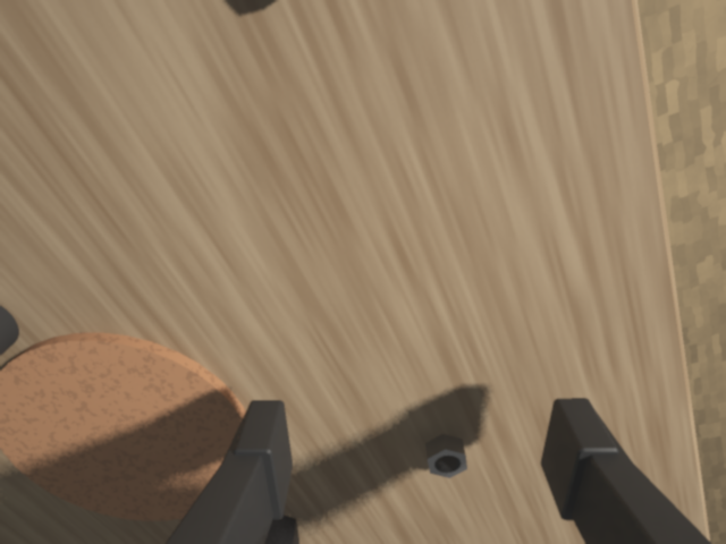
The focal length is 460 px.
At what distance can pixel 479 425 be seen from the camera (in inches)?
6.16

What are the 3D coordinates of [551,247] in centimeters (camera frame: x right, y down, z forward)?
(5.0, -0.7, 12.4)

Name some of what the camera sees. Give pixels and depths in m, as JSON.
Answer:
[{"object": "nut", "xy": [446, 462], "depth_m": 0.162}, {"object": "coaster", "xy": [116, 424], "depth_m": 0.152}]

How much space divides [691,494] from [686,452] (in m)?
0.025

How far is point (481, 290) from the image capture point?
0.428 feet

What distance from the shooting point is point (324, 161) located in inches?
4.44

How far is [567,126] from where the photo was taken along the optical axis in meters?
0.108

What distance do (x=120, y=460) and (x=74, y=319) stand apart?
57 millimetres

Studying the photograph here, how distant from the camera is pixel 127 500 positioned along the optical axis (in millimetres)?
172

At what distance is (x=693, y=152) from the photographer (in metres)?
0.816

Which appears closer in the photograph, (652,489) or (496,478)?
(652,489)

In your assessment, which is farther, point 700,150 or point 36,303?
point 700,150

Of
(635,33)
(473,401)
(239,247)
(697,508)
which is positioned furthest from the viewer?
(697,508)

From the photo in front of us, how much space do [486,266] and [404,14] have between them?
6.5cm

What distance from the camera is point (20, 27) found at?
99mm

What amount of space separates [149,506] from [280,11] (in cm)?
17.3

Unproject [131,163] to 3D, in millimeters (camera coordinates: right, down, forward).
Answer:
(-57, -27, 114)

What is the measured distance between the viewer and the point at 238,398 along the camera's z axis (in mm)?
152
